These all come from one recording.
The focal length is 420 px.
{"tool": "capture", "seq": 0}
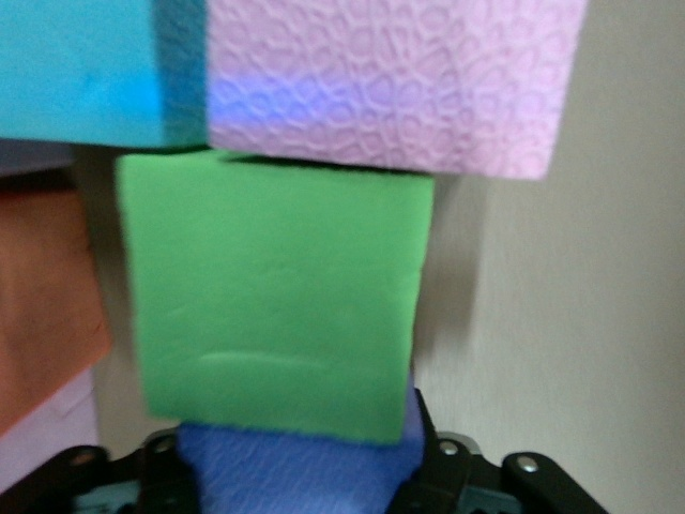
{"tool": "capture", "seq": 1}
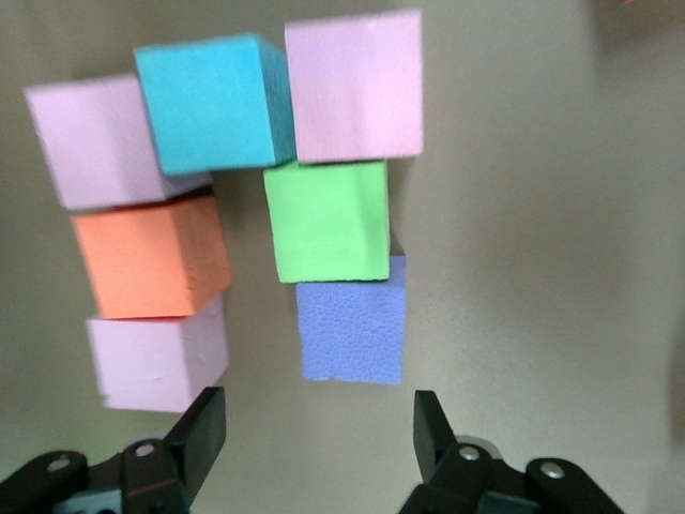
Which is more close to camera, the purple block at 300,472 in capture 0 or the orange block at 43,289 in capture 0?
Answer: The purple block is in front.
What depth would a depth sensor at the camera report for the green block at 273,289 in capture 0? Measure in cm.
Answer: 8.1 centimetres.
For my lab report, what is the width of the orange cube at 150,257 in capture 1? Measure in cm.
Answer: That'd be about 8.2 centimetres.
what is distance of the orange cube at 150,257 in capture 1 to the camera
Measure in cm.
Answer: About 22.2 centimetres.
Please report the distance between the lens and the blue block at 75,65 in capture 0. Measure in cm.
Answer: Looks like 7.3 centimetres.
